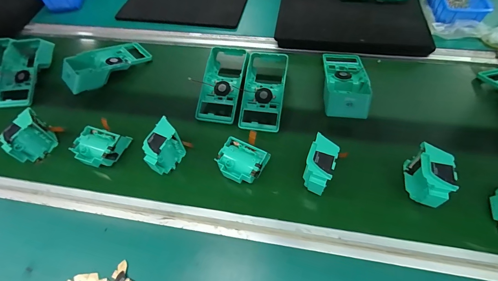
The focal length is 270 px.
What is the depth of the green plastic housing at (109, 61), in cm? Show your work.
Edges: (62, 80), (147, 51)
Actual size ~ 20.9 cm
Apparent size = sqrt((147 - 62)**2 + (80 - 51)**2) = 90 px
Distance from the camera = focal length * actual size / apparent size = 270 * 20.9 / 90 = 62.7 cm
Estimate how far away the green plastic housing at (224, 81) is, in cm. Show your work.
Edges: (230, 48), (213, 122)
Actual size ~ 16.1 cm
Apparent size = sqrt((230 - 213)**2 + (122 - 48)**2) = 76 px
Distance from the camera = focal length * actual size / apparent size = 270 * 16.1 / 76 = 57.2 cm
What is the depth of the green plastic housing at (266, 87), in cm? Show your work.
Edges: (269, 52), (257, 130)
Actual size ~ 16.1 cm
Apparent size = sqrt((269 - 257)**2 + (130 - 52)**2) = 79 px
Distance from the camera = focal length * actual size / apparent size = 270 * 16.1 / 79 = 55.0 cm
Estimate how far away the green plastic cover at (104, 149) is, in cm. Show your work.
Edges: (68, 149), (132, 138)
Actual size ~ 12.0 cm
Apparent size = sqrt((132 - 68)**2 + (149 - 138)**2) = 65 px
Distance from the camera = focal length * actual size / apparent size = 270 * 12.0 / 65 = 49.8 cm
